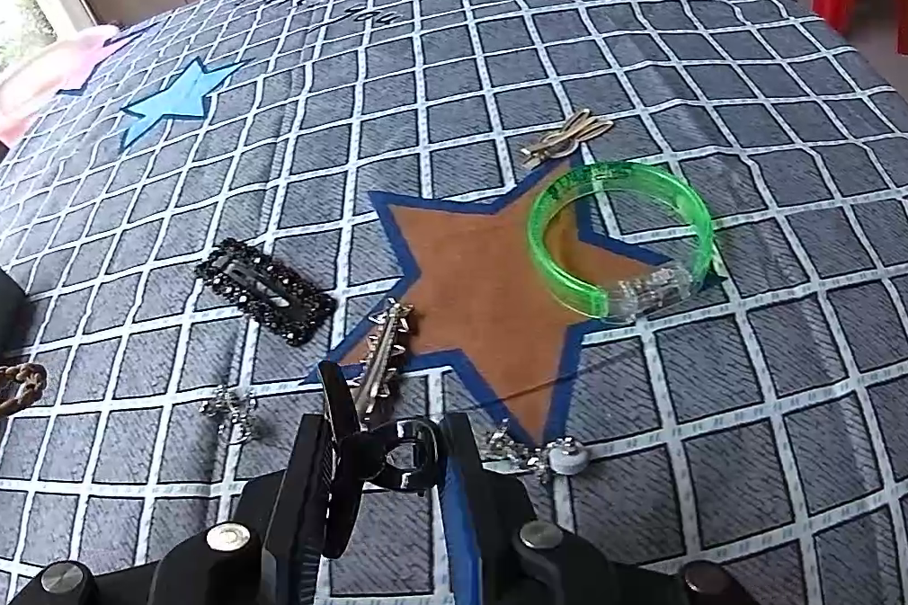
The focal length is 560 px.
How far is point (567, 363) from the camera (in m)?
0.186
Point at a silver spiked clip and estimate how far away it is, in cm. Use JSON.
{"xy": [387, 350], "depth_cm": 20.5}
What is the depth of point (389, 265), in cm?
23.9
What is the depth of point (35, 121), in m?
0.530
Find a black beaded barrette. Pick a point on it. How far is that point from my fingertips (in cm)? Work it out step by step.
Where the fingertips would meet: at (384, 446), depth ≈ 12.9 cm
Black beaded barrette: at (265, 291), depth ≈ 24.8 cm
Forward = object depth − fingertip depth = 24.8 − 12.9 = 11.9 cm
Right of the fingertips ≈ -5.3 cm
Down from the fingertips ≈ -3.8 cm
Total distance = √(forward² + right² + down²) = √(11.9² + (-5.3)² + (-3.8)²) = 13.6 cm
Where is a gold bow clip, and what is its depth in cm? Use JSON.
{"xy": [564, 137], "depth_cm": 25.2}
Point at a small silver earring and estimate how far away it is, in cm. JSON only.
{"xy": [229, 405], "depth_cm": 21.5}
